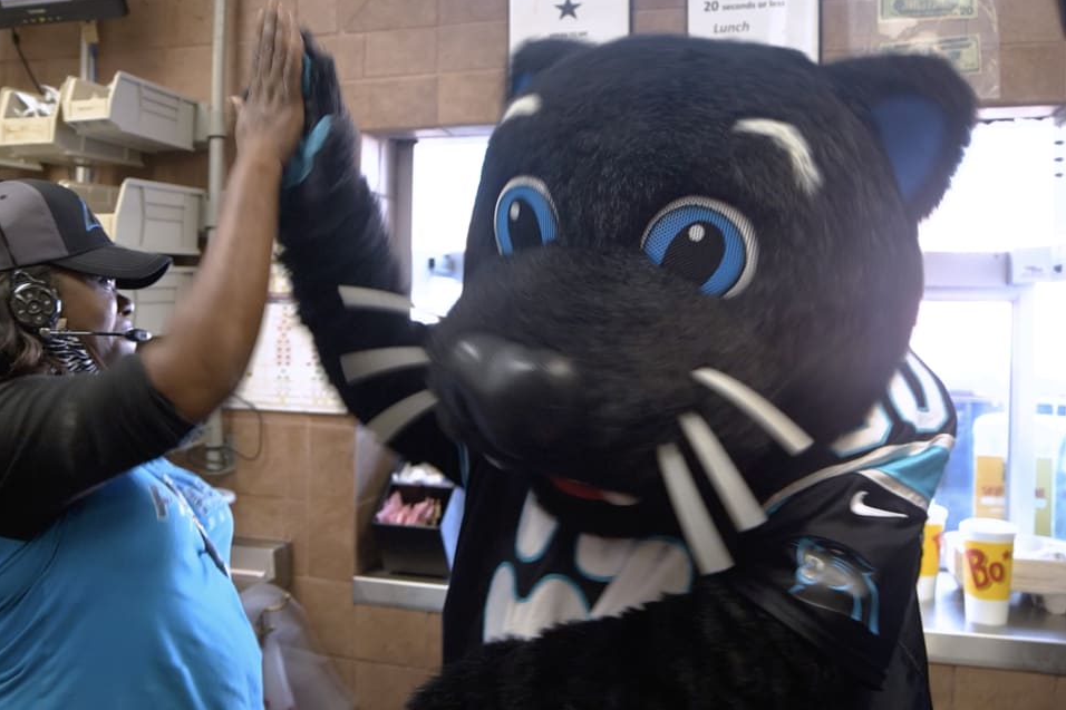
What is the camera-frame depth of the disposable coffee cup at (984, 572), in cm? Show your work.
Opposite edges: (988, 518), (980, 626)
Physical size parallel to the image plane ≈ 25.0 cm
Size in the image = sqrt((988 - 980)^2 + (626 - 518)^2) = 108 px
Focal length ≈ 950 px
Depth = focal length * physical size / size in the image = 950 * 25.0 / 108 = 219.9 cm
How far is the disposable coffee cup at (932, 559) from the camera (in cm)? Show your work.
Opposite edges: (938, 503), (924, 603)
Physical size parallel to the image plane ≈ 25.0 cm
Size in the image = sqrt((938 - 924)^2 + (603 - 503)^2) = 101 px
Depth = focal length * physical size / size in the image = 950 * 25.0 / 101 = 235.1 cm
